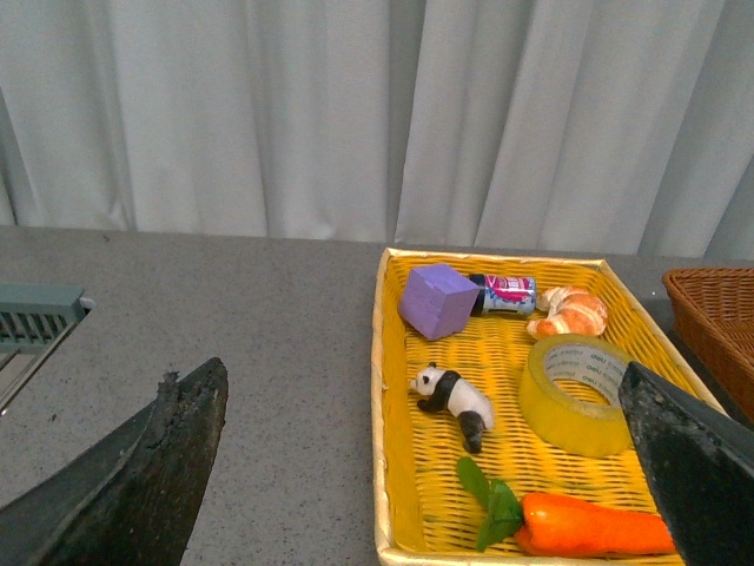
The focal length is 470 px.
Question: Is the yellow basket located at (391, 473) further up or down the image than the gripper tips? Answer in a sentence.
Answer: The yellow basket located at (391, 473) is further down in the image.

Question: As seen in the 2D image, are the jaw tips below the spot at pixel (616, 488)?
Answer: No.

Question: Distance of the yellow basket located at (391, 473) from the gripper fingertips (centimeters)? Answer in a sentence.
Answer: The yellow basket located at (391, 473) lies roughly 24.6 cm from the fingertips.

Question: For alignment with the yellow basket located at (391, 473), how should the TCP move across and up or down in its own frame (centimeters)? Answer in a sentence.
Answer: To line the gripper up with the yellow basket located at (391, 473) in its own frame, it should move 0.1 cm right and 20.4 cm down.

